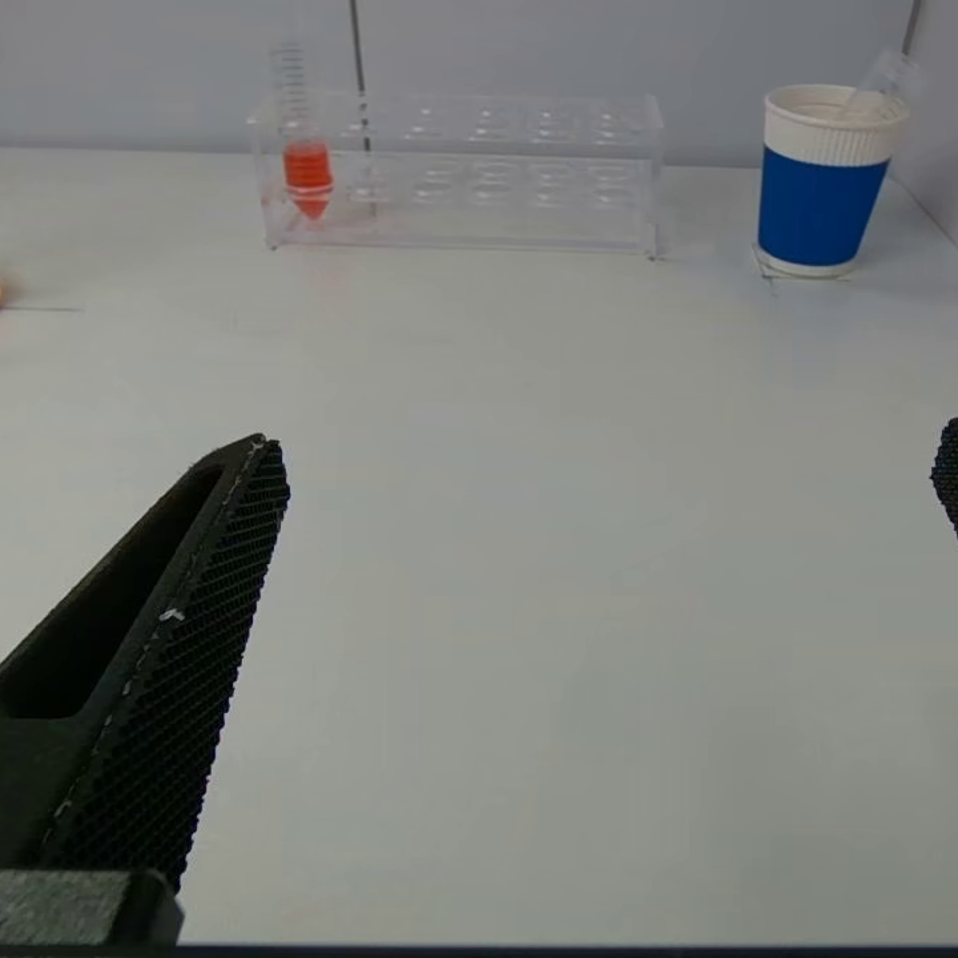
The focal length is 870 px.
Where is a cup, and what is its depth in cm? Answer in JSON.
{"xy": [830, 144], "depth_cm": 45.1}
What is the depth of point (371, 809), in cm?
23.6
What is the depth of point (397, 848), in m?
0.227
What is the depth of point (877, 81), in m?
0.628
